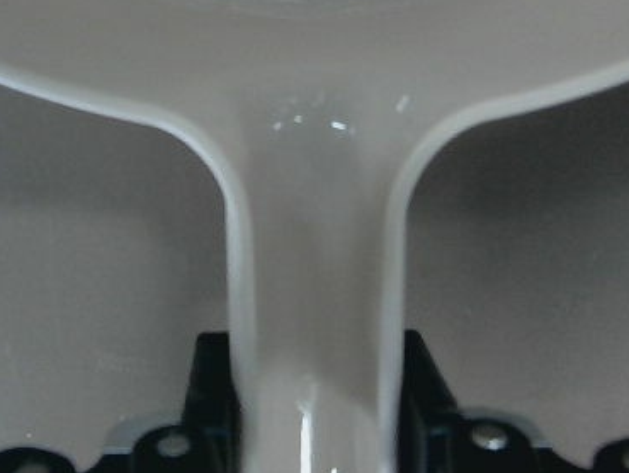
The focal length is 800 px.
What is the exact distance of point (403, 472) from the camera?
141 mm

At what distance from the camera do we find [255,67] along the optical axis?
0.521 ft

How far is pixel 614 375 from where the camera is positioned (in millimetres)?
227

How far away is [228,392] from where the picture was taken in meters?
0.139

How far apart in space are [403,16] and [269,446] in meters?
0.094

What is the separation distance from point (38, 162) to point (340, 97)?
0.275 ft

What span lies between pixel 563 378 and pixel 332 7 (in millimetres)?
121

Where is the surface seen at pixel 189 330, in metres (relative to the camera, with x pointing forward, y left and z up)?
(0.216, 0.034, -0.025)

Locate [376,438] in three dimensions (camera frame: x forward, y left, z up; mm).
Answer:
(147, -11, -36)

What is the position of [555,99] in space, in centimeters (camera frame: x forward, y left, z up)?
(14.3, -4.2, 2.4)

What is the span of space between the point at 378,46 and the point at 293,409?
2.96 inches

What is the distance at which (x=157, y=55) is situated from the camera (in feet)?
0.519

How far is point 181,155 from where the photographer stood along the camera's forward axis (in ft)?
0.642

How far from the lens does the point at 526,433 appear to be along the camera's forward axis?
0.392 feet

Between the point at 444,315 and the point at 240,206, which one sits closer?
the point at 240,206

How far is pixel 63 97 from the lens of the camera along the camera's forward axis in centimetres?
14.2

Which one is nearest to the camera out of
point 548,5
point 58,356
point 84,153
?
point 548,5

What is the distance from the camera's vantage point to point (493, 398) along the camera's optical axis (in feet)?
0.750

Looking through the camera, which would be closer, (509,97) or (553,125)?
(509,97)

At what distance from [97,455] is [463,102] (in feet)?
0.492

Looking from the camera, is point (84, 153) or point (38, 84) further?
point (84, 153)

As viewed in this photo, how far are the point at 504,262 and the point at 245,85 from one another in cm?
9.3

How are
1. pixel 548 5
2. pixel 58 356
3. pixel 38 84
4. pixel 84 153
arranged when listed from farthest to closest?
pixel 58 356 > pixel 84 153 > pixel 548 5 > pixel 38 84
